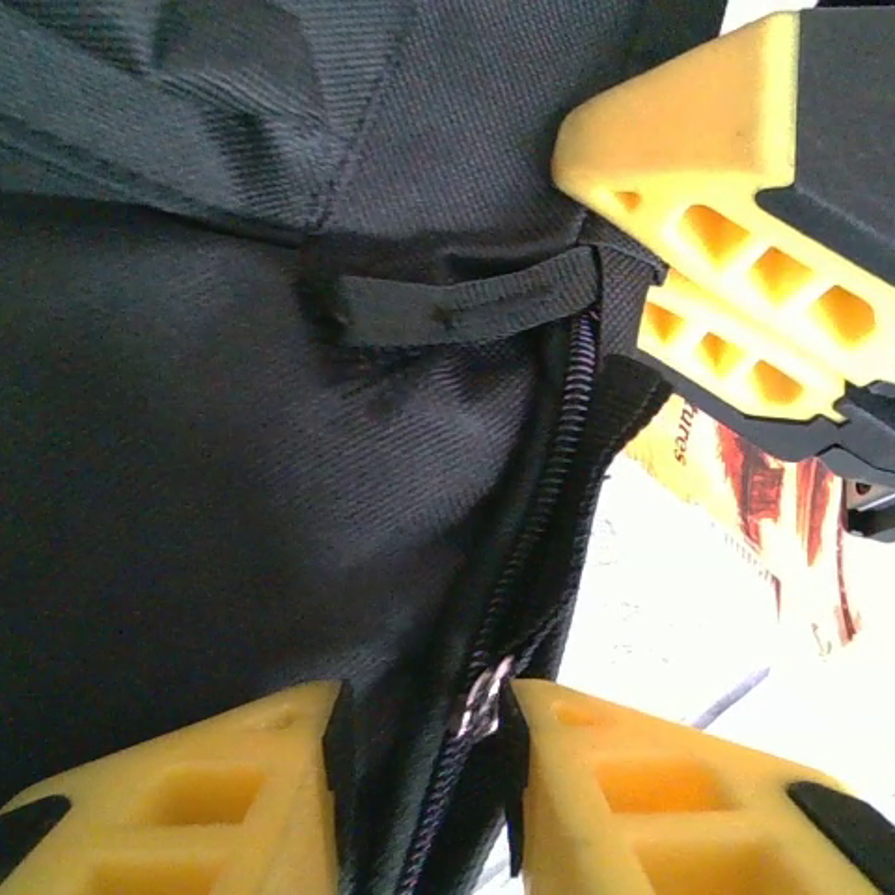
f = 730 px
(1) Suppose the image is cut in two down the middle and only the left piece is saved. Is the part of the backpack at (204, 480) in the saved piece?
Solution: yes
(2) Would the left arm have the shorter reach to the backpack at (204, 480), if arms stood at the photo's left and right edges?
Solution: yes
